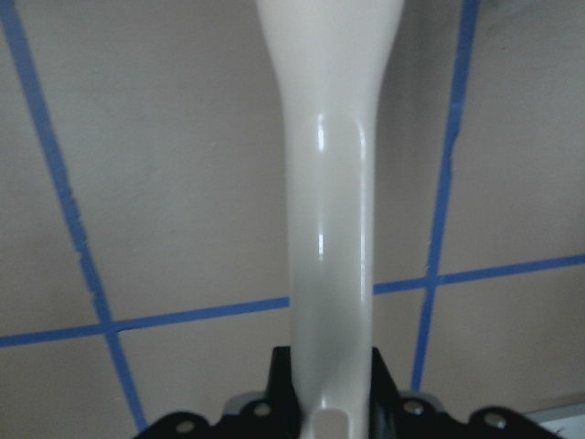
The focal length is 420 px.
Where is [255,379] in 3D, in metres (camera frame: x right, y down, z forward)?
(-0.036, 0.136, 0.354)

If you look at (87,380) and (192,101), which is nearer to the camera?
(192,101)

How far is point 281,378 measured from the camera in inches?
5.21

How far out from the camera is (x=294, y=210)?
0.370 feet

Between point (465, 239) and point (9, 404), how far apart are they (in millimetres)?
376

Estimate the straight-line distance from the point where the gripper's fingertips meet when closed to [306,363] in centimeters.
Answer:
4.6

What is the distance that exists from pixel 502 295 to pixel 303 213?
30.0 cm

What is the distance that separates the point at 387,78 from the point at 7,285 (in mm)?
280

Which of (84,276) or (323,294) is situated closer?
(323,294)

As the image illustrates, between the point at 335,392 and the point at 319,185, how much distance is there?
0.059 meters

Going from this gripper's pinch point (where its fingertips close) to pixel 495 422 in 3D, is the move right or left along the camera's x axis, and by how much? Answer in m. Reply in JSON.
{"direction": "right", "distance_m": 0.037}

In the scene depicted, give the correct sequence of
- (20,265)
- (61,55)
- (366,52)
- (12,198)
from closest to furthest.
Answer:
(366,52) < (61,55) < (12,198) < (20,265)

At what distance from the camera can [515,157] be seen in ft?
0.947

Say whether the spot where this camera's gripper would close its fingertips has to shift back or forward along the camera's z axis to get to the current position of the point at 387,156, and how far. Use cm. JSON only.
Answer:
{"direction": "forward", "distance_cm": 11.6}

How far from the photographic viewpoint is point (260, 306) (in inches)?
12.58

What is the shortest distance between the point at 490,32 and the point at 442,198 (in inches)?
4.23

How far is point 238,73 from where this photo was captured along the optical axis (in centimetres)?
23.9

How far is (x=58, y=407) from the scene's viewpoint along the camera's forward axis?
338 mm

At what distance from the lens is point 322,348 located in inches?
4.59

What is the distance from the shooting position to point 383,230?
30.2 cm

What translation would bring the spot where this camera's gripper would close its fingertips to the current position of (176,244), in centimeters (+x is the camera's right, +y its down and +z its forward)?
(-9.2, -4.1, 12.5)

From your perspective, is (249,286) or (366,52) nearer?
(366,52)

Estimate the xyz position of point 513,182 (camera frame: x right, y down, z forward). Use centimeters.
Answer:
(15.2, -2.4, 29.8)

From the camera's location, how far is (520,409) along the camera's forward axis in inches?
16.93

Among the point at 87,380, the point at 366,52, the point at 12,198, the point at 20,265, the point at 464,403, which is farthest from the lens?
the point at 464,403

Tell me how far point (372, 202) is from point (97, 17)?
188mm

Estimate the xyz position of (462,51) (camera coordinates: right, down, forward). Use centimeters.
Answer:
(9.8, -9.8, 25.0)
